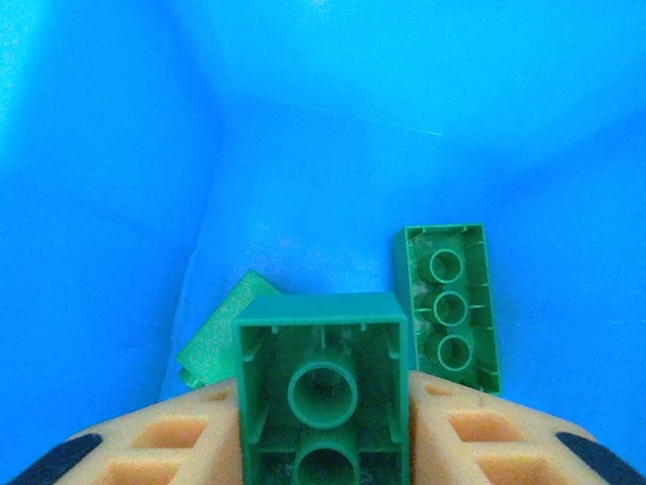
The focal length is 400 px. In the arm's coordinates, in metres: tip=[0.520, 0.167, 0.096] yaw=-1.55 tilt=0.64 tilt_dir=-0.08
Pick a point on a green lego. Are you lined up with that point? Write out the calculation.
Green lego: at (321, 361)
Where the gripper would land, going straight down: (328, 392)
Gap right in the picture: about -0.003 m
Gap up in the picture: about 0.009 m
Picture right, in the arm's axes = (cos(yaw), sin(yaw)) = (cos(-1.55), sin(-1.55)) = (0.021, -1.000)
Picture up, in the arm's axes = (-sin(yaw), cos(yaw)) = (1.000, 0.021)
Move = gap right * picture right + gap up * picture up = -0.003 * (0.021, -1.000) + 0.009 * (1.000, 0.021) = (0.009, 0.003) m
Target = tip + move = (0.520, 0.167) + (0.009, 0.003) = (0.529, 0.170) m
Length of the move = sqrt(0.009^2 + 0.003^2) = 0.009 m
Lined up (within 0.02 m)? 0.009 < 0.02, so yes
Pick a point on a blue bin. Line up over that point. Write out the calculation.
Blue bin: at (192, 143)
Where the gripper would land, going straight down: (328, 392)
Gap right in the picture: about -0.043 m
Gap up in the picture: about 0.078 m
Picture right, in the arm's axes = (cos(yaw), sin(yaw)) = (cos(-1.55), sin(-1.55)) = (0.021, -1.000)
Picture up, in the arm's axes = (-sin(yaw), cos(yaw)) = (1.000, 0.021)
Move = gap right * picture right + gap up * picture up = -0.043 * (0.021, -1.000) + 0.078 * (1.000, 0.021) = (0.077, 0.045) m
Target = tip + move = (0.520, 0.167) + (0.077, 0.045) = (0.597, 0.212) m
Length of the move = sqrt(0.077^2 + 0.045^2) = 0.089 m
Already lined up (within 0.02 m)? 0.089 >= 0.02, so no
